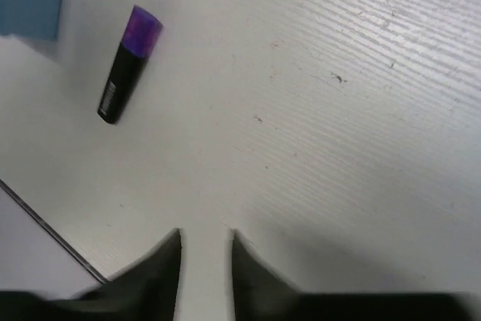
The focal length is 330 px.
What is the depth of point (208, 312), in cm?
31.1
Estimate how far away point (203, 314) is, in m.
0.315
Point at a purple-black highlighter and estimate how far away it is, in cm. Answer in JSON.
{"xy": [140, 36], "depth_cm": 26.7}
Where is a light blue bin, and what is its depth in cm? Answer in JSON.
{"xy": [30, 16], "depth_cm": 30.9}
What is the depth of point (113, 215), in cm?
35.3
